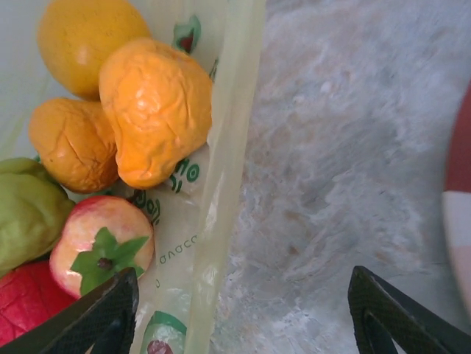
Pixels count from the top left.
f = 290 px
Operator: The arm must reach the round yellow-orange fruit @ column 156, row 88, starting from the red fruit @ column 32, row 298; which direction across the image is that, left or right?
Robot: right
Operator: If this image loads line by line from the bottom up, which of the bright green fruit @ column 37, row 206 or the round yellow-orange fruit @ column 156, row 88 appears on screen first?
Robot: the bright green fruit
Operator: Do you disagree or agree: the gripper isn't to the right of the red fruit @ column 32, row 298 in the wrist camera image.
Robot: disagree
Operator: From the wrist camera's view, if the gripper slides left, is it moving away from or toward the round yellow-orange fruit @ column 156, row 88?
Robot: toward
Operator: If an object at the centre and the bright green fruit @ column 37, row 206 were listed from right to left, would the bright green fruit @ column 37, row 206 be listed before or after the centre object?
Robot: after
